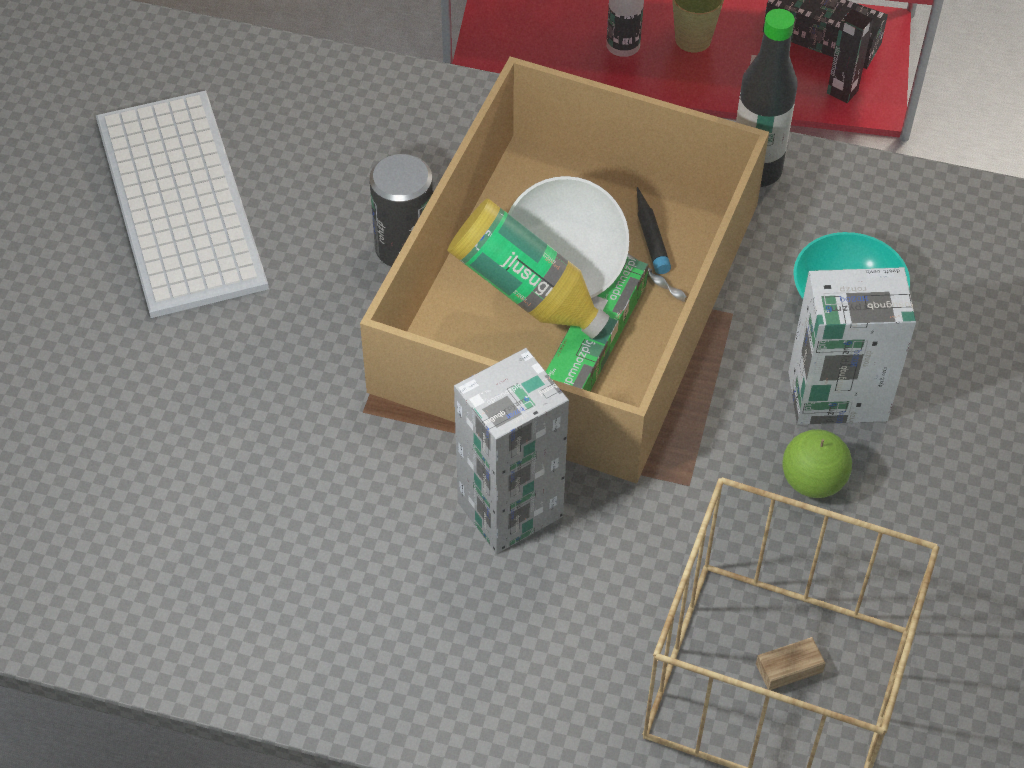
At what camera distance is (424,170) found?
2060 millimetres

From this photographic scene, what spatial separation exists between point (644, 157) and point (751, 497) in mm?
441

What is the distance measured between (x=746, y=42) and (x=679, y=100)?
0.627 ft

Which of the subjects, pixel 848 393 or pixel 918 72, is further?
pixel 918 72

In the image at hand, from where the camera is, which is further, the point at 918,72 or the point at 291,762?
the point at 918,72

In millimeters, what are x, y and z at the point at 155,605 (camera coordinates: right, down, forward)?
(-346, 215, 1895)

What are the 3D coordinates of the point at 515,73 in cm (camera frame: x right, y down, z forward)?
(0.4, -34.4, 216.7)

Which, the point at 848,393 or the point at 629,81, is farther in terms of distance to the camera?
the point at 629,81

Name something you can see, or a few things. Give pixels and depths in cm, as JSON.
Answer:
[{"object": "bottle", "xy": [771, 91], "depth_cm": 209.1}, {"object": "bowl", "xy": [577, 226], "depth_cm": 209.0}]

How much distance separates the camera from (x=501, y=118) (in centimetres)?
217.8

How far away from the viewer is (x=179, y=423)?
2019 mm

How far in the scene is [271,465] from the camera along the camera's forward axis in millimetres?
1989

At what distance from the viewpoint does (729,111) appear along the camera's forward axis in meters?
3.398

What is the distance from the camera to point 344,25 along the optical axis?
11.604 feet

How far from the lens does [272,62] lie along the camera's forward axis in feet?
7.612

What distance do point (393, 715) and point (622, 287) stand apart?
0.532m

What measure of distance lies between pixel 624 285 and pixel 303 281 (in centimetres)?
35.1

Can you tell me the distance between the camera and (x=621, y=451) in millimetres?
1944
